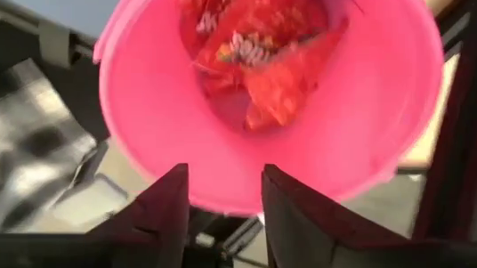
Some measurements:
The pink basket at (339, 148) sits 7.7 centimetres from the gripper's fingertips.
